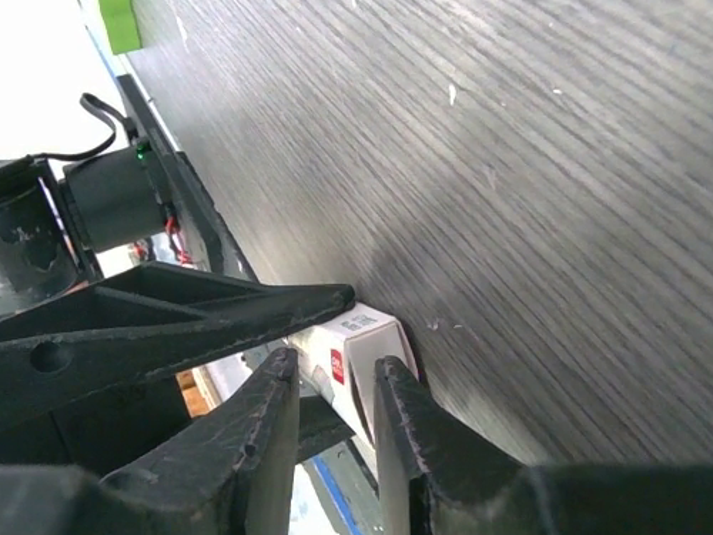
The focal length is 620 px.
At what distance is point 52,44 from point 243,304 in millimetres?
577

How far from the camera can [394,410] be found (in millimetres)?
101

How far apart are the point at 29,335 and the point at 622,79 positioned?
0.157 meters

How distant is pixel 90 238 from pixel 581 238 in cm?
37.2

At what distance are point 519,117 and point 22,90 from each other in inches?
26.80

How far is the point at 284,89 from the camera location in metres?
0.174

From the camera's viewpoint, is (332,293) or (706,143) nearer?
(706,143)

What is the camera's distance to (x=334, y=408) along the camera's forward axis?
172mm

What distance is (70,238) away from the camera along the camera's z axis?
0.392 m

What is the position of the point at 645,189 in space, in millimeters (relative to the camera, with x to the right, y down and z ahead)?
(34, -9, 74)

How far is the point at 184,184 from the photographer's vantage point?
14.91 inches

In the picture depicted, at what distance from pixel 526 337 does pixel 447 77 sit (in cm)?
4.6

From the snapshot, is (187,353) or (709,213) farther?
(187,353)

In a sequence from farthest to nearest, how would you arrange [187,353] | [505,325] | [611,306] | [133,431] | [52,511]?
[133,431]
[187,353]
[505,325]
[611,306]
[52,511]

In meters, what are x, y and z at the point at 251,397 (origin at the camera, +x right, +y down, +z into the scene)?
(-0.019, 0.023, 0.108)

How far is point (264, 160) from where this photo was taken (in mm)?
218

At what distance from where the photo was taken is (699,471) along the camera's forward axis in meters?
0.034

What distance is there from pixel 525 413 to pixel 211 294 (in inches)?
4.47

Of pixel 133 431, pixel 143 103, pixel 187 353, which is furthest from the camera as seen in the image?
pixel 143 103

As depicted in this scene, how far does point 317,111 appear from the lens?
0.160m

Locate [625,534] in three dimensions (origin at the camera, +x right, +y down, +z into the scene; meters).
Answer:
(0.014, 0.014, 0.031)

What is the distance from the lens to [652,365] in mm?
83

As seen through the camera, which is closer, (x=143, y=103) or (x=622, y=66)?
(x=622, y=66)
